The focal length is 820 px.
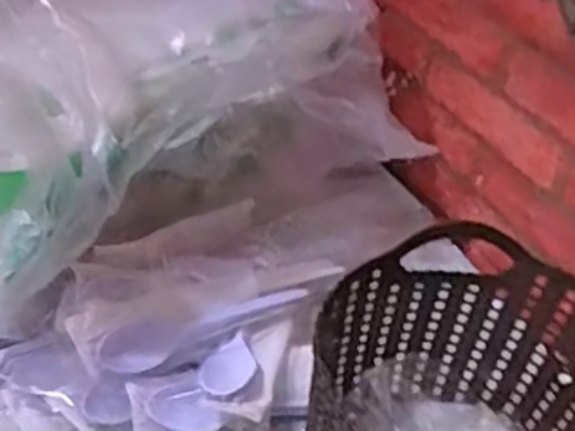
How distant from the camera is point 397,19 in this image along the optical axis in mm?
631

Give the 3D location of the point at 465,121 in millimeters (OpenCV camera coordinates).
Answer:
(119, -62, 596)

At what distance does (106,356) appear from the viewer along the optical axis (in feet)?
1.474

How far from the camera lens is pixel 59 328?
0.475 m

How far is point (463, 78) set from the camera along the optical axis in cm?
58.8

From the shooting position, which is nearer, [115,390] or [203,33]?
[115,390]

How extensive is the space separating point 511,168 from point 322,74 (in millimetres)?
139

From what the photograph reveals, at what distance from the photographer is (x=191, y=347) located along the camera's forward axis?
0.486 meters

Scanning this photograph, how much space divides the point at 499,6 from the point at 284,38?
13.5 centimetres

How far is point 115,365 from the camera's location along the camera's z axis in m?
0.452

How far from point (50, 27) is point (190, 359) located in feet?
0.665

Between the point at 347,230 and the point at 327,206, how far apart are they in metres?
0.028

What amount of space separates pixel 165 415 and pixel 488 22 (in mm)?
320

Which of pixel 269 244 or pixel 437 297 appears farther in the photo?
pixel 269 244

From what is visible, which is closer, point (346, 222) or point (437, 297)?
point (437, 297)

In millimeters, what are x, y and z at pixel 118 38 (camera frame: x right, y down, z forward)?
(-98, -100, 479)

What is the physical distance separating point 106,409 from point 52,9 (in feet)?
0.716

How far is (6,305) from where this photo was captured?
1.455ft

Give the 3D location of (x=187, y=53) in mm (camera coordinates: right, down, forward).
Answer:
(-63, -99, 522)

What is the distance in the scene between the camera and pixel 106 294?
477 mm

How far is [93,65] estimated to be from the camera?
0.427m
